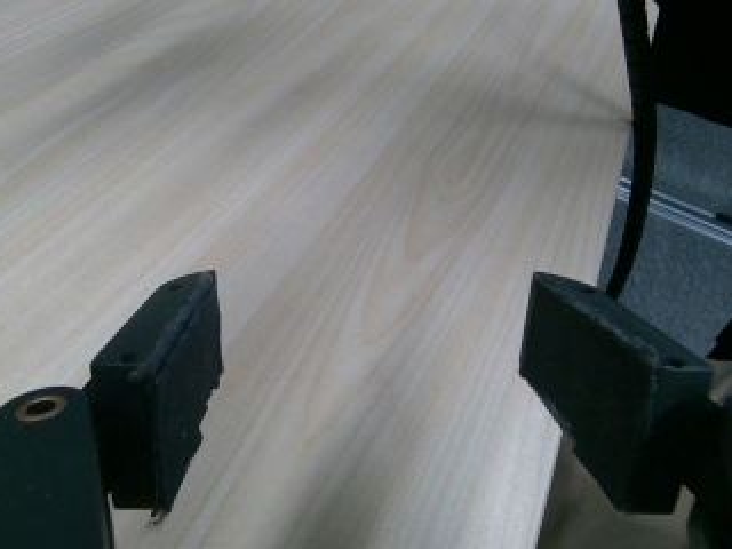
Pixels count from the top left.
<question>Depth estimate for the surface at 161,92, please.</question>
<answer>23 cm</answer>
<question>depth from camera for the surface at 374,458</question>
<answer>15 cm</answer>
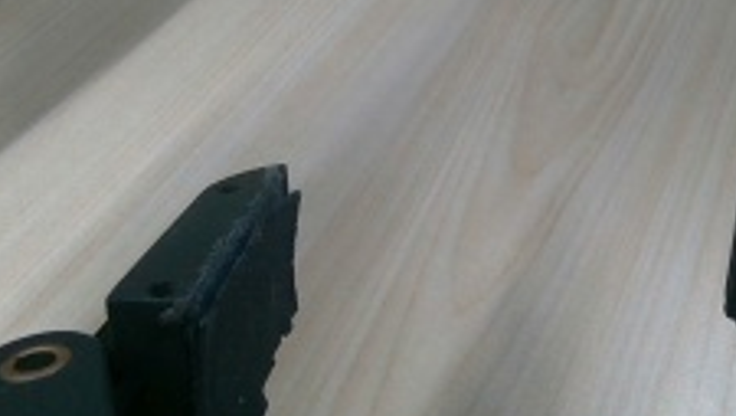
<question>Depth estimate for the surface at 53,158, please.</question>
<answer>19 cm</answer>
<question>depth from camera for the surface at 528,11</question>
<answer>22 cm</answer>
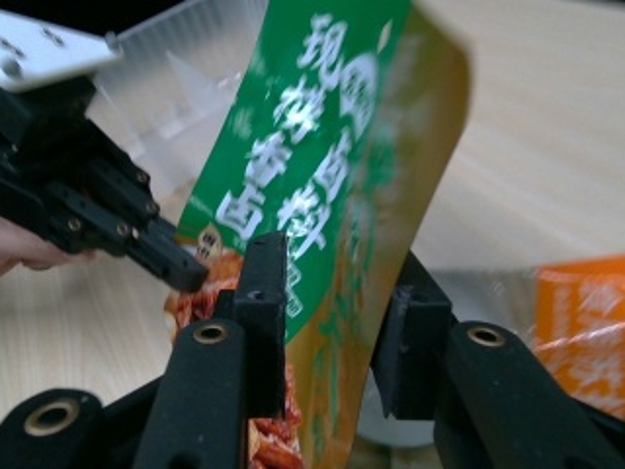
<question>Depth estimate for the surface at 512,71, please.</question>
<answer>38 cm</answer>
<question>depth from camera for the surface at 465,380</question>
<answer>6 cm</answer>
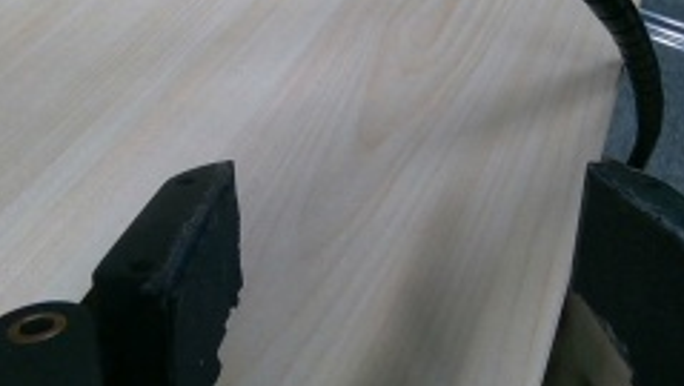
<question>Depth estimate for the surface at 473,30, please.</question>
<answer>23 cm</answer>
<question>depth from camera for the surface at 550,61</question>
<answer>22 cm</answer>
